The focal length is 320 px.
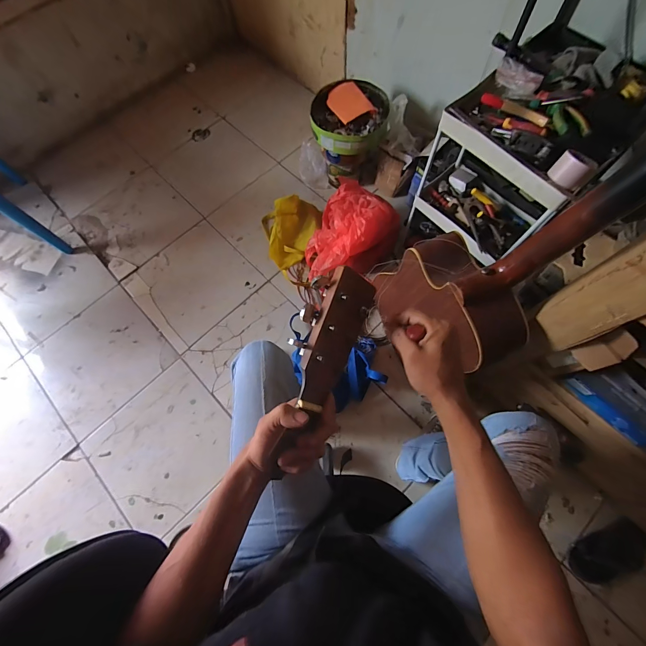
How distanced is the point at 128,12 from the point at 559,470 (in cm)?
224.6

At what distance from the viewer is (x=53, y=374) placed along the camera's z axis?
107.1 cm

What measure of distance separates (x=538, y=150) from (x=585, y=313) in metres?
0.346

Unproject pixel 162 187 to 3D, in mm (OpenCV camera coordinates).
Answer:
(-671, -567, 1341)

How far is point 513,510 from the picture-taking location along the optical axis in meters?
0.325

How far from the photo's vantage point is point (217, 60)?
159.3 cm

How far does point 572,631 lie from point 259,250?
3.862ft

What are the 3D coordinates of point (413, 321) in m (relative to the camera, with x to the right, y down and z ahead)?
(0.114, -0.002, 0.403)

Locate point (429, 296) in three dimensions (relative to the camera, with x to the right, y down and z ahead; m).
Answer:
(0.225, -0.056, 0.673)

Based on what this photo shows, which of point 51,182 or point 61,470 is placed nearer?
point 61,470

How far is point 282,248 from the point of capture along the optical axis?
110.7cm

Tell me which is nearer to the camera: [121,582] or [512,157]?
[121,582]

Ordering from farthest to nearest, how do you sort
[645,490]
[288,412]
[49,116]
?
[49,116] → [645,490] → [288,412]

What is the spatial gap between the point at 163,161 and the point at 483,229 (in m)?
1.322

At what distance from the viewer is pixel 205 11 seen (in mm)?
1458

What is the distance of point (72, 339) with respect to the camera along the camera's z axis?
3.622 feet

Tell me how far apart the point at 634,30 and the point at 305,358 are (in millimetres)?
927

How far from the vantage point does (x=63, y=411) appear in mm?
1033

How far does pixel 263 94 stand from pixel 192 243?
835 mm

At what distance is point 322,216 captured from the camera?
111.9 cm

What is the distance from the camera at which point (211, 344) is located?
1.099 meters

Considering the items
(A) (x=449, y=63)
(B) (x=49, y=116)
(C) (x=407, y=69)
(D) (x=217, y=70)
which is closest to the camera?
(A) (x=449, y=63)
